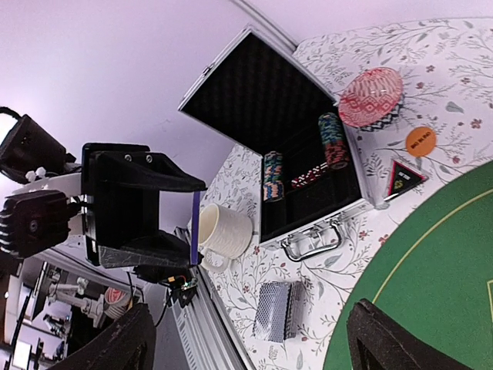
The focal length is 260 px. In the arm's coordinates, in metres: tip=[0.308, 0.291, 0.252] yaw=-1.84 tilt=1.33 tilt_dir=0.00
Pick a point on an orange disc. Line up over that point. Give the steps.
Orange disc: at (421, 139)
Where the gripper would land: (418, 333)
Error right in the picture ≈ 0.104 m
Error up in the picture ≈ 0.227 m
Picture right, in the arm's axes = (cos(yaw), sin(yaw)) = (cos(-1.84), sin(-1.84)) = (-0.266, -0.964)
Picture up, in the arm's axes = (-sin(yaw), cos(yaw)) = (0.964, -0.266)
Move = error right × picture right + error up × picture up = 0.104 × (-0.266, -0.964) + 0.227 × (0.964, -0.266) = (0.191, -0.161) m
Target = tip + move = (0.308, 0.291) + (0.191, -0.161) = (0.499, 0.130) m
Distance to move = √(0.191² + (-0.161)²) = 0.250 m
Lined up before moving (within 0.02 m)? 0.250 ≥ 0.02, so no
